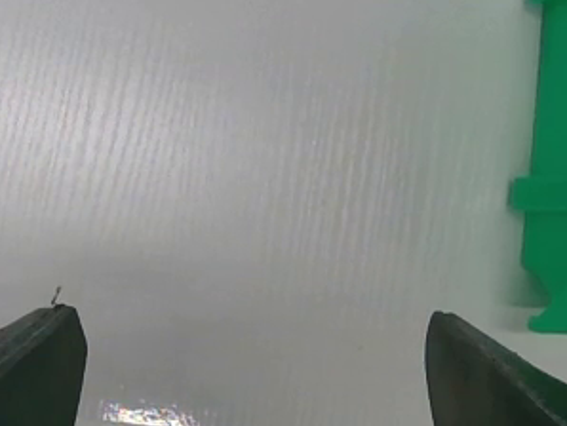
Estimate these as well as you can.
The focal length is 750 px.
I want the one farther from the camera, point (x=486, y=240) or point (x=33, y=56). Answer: point (x=486, y=240)
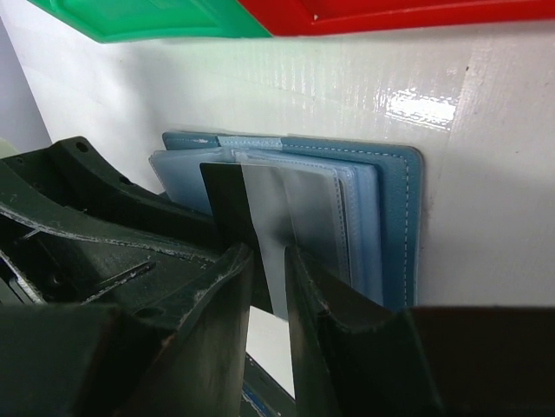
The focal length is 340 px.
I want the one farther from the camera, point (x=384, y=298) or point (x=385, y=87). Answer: point (x=384, y=298)
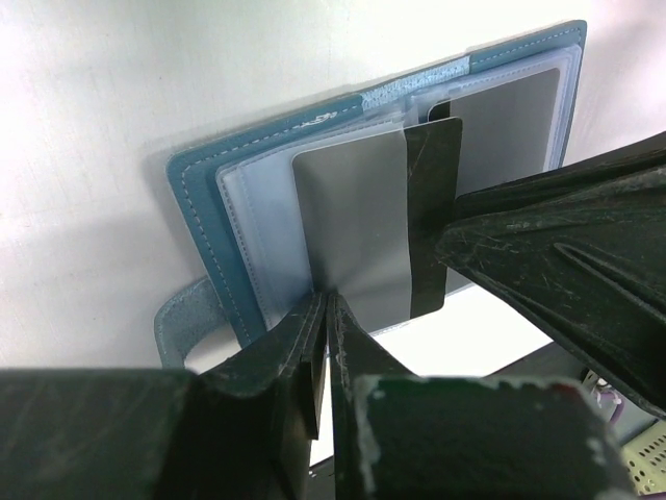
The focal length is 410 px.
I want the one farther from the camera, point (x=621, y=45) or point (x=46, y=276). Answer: point (x=621, y=45)
